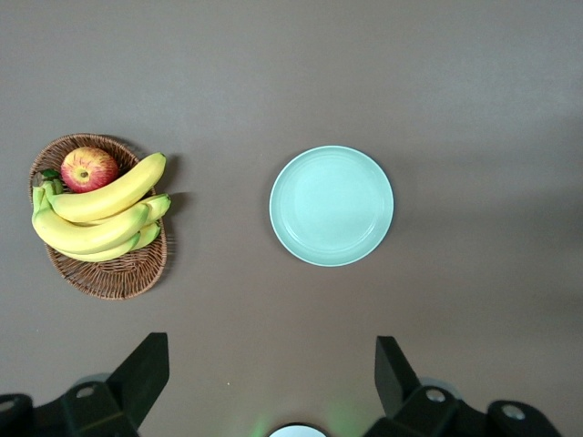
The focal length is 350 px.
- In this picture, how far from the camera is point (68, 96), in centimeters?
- Estimated at 55.4 centimeters.
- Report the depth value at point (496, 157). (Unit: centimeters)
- It's 56.7 centimeters away.
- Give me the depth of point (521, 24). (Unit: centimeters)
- I'd estimate 51.9 centimeters.
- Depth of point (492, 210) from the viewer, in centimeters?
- 58.9 centimeters from the camera.
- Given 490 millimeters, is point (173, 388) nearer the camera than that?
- no
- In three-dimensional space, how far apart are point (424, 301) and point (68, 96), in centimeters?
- roughly 68.7 centimeters
